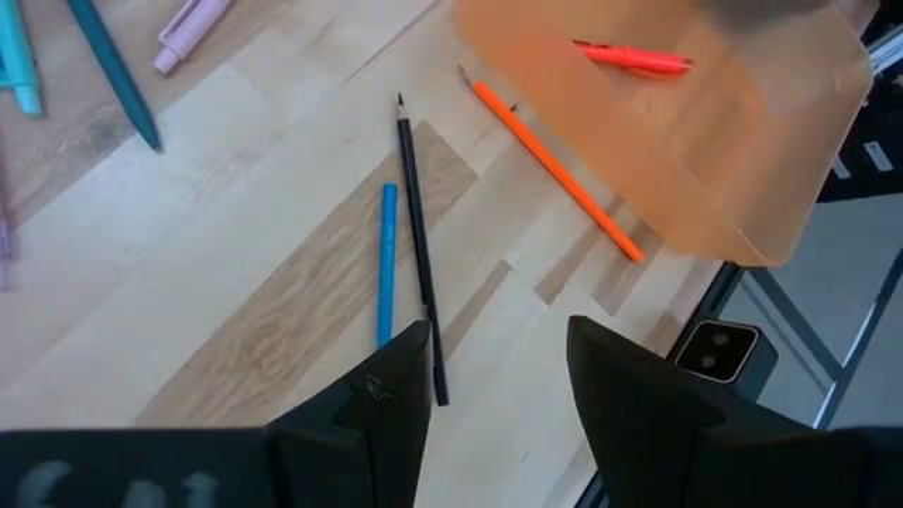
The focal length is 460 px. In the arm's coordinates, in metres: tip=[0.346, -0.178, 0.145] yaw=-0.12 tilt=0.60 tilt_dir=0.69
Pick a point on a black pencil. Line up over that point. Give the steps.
Black pencil: pixel (421, 254)
Going straight down, the gripper lands at: (358, 311)
Error right in the picture ≈ 0.033 m
Error up in the picture ≈ 0.031 m
Picture right, in the arm's axes = (cos(yaw), sin(yaw)) = (cos(-0.12), sin(-0.12)) = (0.993, -0.120)
Picture up, in the arm's axes = (-sin(yaw), cos(yaw)) = (0.120, 0.993)
Move = error right · picture right + error up · picture up = 0.033 · (0.993, -0.120) + 0.031 · (0.120, 0.993) = (0.036, 0.027) m
Goal = tip + move = (0.346, -0.178) + (0.036, 0.027) = (0.382, -0.151) m
Length of the move = √(0.036² + 0.027²) = 0.045 m
Lined up before the move (within 0.02 m)? 0.045 ≥ 0.02, so no
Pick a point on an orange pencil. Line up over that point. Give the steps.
Orange pencil: pixel (552, 165)
Going straight down, the gripper lands at: (358, 311)
Error right in the picture ≈ 0.118 m
Error up in the picture ≈ 0.089 m
Picture right, in the arm's axes = (cos(yaw), sin(yaw)) = (cos(-0.12), sin(-0.12)) = (0.993, -0.120)
Picture up, in the arm's axes = (-sin(yaw), cos(yaw)) = (0.120, 0.993)
Move = error right · picture right + error up · picture up = 0.118 · (0.993, -0.120) + 0.089 · (0.120, 0.993) = (0.128, 0.074) m
Goal = tip + move = (0.346, -0.178) + (0.128, 0.074) = (0.474, -0.104) m
Length of the move = √(0.128² + 0.074²) = 0.148 m
Lined up before the move (within 0.02 m)? 0.148 ≥ 0.02, so no
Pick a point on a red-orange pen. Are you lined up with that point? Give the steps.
Red-orange pen: pixel (637, 57)
Going straight down, the gripper lands at: (358, 311)
Error right in the picture ≈ 0.181 m
Error up in the picture ≈ 0.169 m
Picture right, in the arm's axes = (cos(yaw), sin(yaw)) = (cos(-0.12), sin(-0.12)) = (0.993, -0.120)
Picture up, in the arm's axes = (-sin(yaw), cos(yaw)) = (0.120, 0.993)
Move = error right · picture right + error up · picture up = 0.181 · (0.993, -0.120) + 0.169 · (0.120, 0.993) = (0.200, 0.146) m
Goal = tip + move = (0.346, -0.178) + (0.200, 0.146) = (0.546, -0.032) m
Length of the move = √(0.200² + 0.146²) = 0.248 m
Lined up (within 0.02 m)? 0.248 ≥ 0.02, so no
